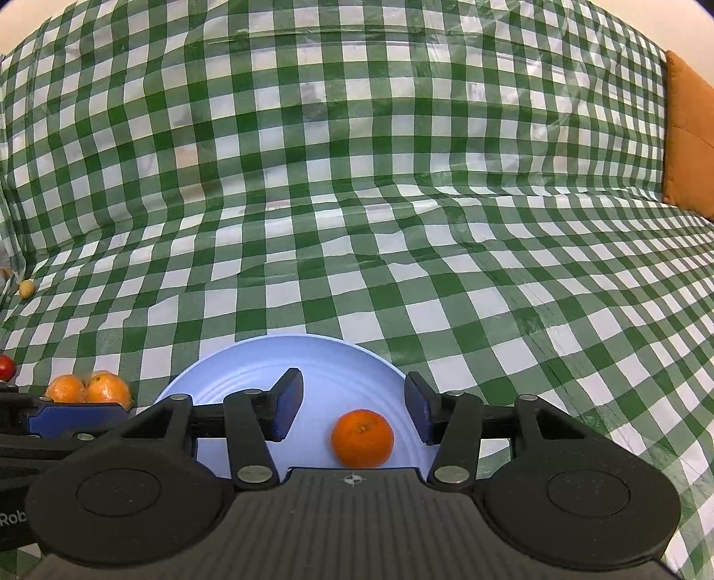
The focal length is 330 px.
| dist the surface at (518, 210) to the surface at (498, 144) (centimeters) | 12.5 |
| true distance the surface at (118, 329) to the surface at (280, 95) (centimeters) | 34.4 |
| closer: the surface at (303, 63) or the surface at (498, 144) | surface at (303, 63) |
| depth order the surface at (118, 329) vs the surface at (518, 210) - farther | surface at (518, 210) |
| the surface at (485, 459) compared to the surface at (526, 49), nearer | surface at (485, 459) |
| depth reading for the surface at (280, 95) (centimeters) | 37.6 |
